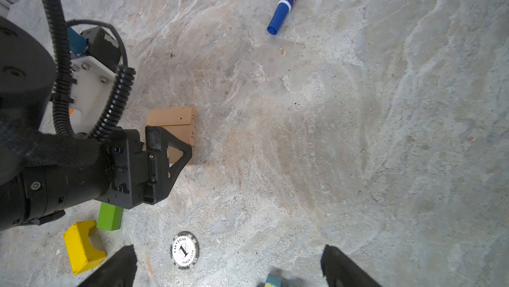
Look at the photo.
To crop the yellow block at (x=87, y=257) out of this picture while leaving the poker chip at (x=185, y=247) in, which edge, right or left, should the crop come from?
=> left
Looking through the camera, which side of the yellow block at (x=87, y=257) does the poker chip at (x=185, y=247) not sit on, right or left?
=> left
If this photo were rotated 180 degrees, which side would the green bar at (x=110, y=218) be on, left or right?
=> right
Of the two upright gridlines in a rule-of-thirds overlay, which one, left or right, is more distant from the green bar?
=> right
